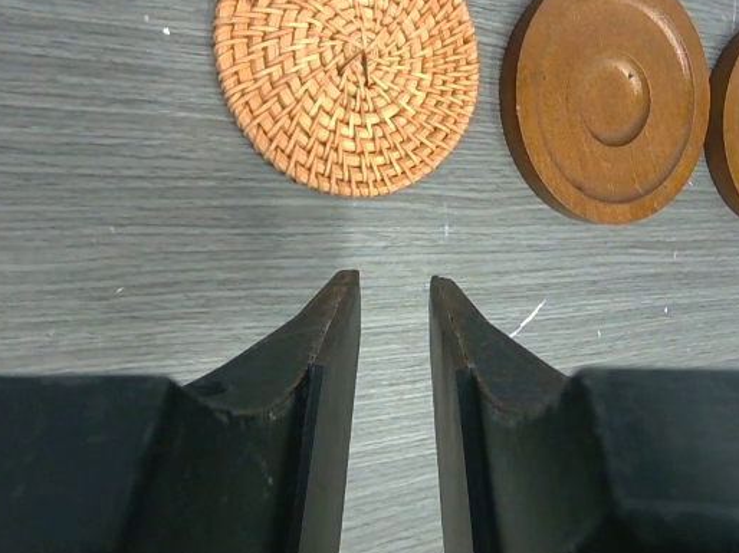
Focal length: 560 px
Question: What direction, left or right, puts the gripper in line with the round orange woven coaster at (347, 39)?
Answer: Left.

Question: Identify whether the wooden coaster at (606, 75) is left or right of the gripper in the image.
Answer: Right.

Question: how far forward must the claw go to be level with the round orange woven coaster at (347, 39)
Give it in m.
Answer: 0.089 metres.

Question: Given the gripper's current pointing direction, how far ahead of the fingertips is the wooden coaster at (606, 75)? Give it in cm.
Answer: 12.0 centimetres.

